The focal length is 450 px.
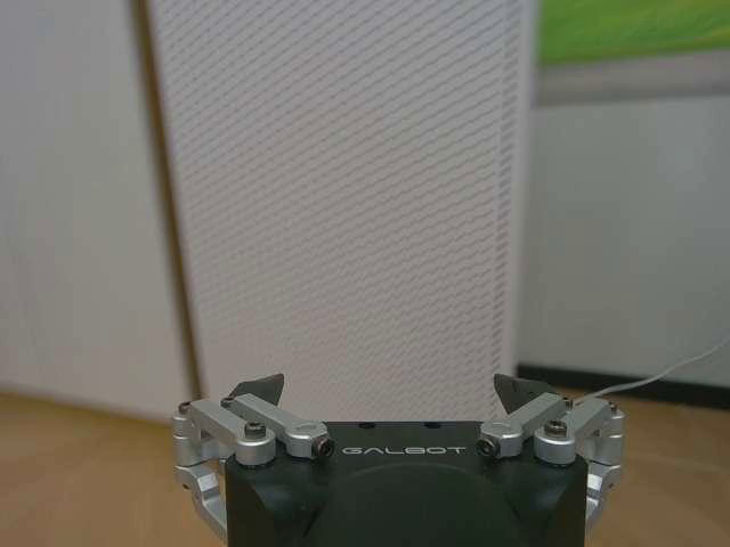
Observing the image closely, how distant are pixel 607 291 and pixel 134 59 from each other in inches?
42.34

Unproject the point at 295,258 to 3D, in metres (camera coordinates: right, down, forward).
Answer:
(-0.110, -0.034, 0.697)

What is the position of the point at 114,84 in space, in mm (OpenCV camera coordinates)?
(-424, -328, 749)

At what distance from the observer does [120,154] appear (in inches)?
30.92

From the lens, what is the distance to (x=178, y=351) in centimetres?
87.1

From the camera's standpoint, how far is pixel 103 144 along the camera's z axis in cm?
79.1

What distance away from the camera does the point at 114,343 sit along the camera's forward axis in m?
0.924

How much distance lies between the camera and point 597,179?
3.286 feet

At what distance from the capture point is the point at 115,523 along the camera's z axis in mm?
777

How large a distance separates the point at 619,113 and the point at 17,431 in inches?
60.09

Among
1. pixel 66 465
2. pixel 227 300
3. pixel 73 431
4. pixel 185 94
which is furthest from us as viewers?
pixel 73 431

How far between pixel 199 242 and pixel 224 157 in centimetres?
15.1

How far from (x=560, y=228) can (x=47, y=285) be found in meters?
1.143

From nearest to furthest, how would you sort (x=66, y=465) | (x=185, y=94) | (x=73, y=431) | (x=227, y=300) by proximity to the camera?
1. (x=185, y=94)
2. (x=227, y=300)
3. (x=66, y=465)
4. (x=73, y=431)

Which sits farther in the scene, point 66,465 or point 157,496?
point 66,465

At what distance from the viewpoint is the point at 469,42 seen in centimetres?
54.1

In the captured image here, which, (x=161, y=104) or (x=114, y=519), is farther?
(x=114, y=519)

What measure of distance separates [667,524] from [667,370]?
42.6 centimetres

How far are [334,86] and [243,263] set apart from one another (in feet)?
1.019

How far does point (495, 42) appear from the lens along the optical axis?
532 mm

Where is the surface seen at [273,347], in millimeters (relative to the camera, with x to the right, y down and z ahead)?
(-159, 113, 761)

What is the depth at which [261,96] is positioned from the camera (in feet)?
2.109
